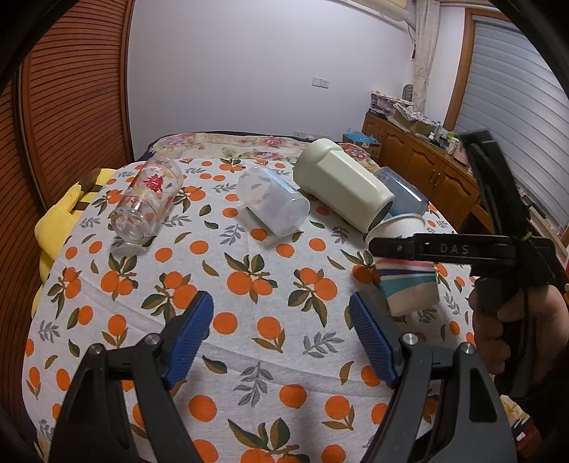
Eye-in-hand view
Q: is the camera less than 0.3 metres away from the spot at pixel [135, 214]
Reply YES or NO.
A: YES.
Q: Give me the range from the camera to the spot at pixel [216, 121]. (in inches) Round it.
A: 72 inches.
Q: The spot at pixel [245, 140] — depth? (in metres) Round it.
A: 1.23 metres.
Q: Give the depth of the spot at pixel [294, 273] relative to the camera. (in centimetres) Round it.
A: 22 centimetres.
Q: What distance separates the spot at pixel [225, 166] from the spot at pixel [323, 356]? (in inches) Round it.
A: 13 inches.
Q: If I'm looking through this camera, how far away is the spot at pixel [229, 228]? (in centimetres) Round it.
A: 26 centimetres.
